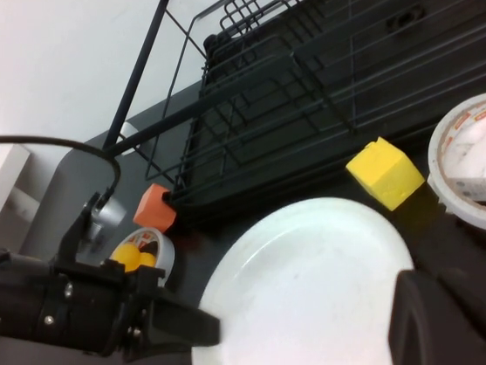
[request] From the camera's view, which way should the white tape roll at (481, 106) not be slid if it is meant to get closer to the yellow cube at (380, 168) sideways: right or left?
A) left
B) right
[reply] B)
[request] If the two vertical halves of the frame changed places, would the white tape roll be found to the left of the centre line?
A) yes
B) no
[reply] A)
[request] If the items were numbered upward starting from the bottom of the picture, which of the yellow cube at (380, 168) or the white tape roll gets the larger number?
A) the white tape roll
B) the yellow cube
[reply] A)
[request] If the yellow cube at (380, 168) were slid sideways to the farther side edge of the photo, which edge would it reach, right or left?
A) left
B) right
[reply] A)
